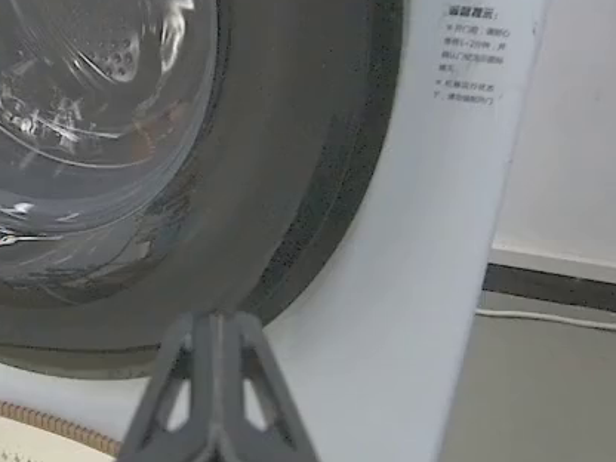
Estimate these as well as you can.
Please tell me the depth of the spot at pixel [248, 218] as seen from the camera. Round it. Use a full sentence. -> The spot at pixel [248, 218] has a depth from the camera of 40 centimetres.
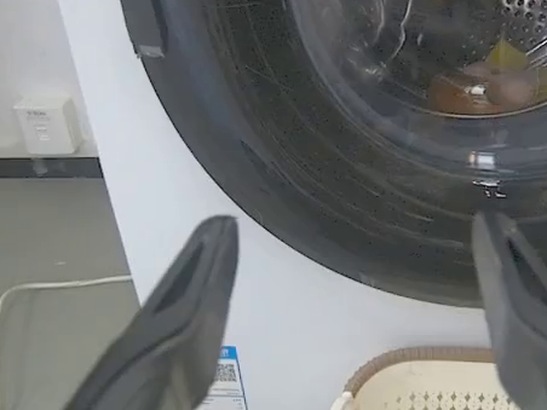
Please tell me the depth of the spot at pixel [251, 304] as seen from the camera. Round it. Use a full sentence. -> The spot at pixel [251, 304] has a depth from the camera of 53 centimetres.
